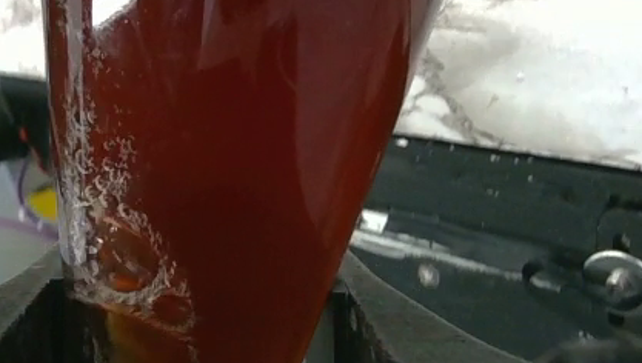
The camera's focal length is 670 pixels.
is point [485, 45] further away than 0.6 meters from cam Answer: no
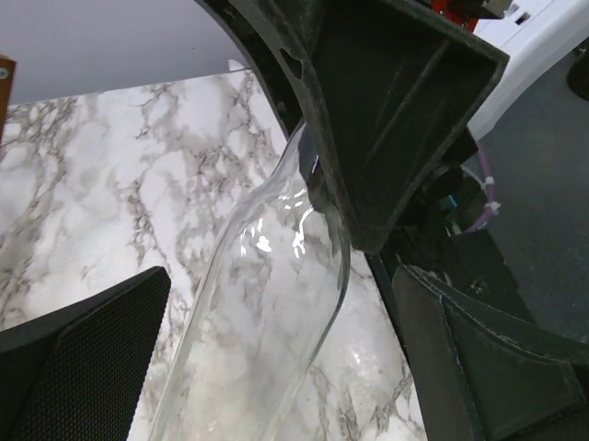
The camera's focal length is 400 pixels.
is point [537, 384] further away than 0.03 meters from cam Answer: yes
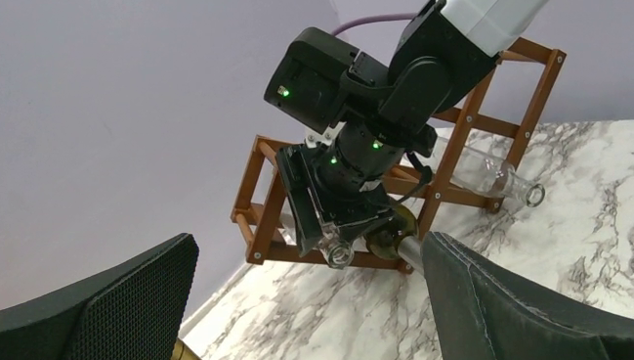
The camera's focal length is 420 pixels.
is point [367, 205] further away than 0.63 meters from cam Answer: no
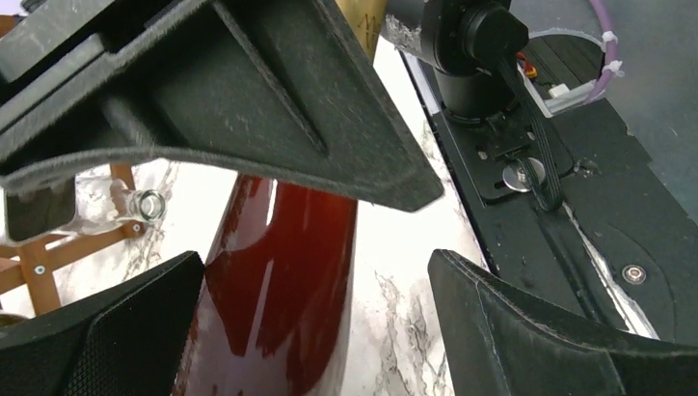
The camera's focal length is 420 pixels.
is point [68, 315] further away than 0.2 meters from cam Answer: no
